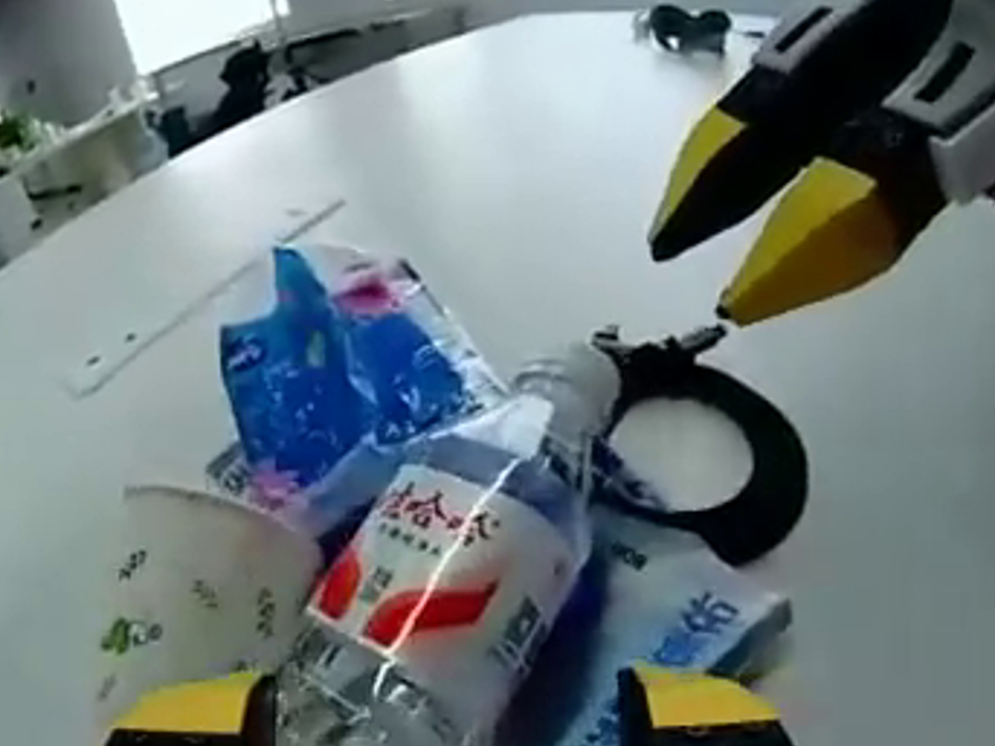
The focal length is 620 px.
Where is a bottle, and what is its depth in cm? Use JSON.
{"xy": [430, 616], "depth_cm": 13.3}
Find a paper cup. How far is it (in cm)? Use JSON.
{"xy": [210, 576], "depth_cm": 15.2}
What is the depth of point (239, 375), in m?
0.275
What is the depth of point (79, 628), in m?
0.229
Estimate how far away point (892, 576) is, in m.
0.166
